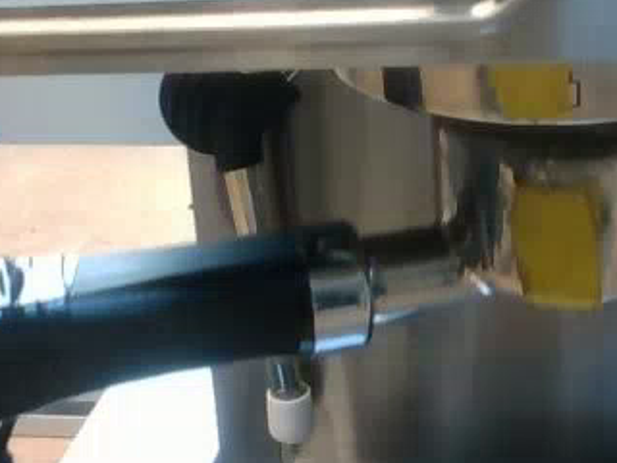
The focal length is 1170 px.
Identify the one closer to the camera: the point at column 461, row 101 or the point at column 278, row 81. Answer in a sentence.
Comparing the point at column 461, row 101 and the point at column 278, row 81, the smaller distance from the camera belongs to the point at column 461, row 101.

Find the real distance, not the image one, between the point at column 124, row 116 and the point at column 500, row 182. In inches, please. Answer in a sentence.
The point at column 124, row 116 and the point at column 500, row 182 sit about 41.3 inches from each other.

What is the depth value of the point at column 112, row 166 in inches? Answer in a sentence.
The point at column 112, row 166 lies at roughly 28.3 inches from the camera.

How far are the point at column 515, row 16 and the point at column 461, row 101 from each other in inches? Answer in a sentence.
The real-world distance between the point at column 515, row 16 and the point at column 461, row 101 is approximately 1.2 inches.

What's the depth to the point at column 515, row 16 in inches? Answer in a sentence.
From where the picture was taken, the point at column 515, row 16 is about 6.2 inches away.

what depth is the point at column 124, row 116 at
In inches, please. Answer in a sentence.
The point at column 124, row 116 has a depth from the camera of 48.5 inches.

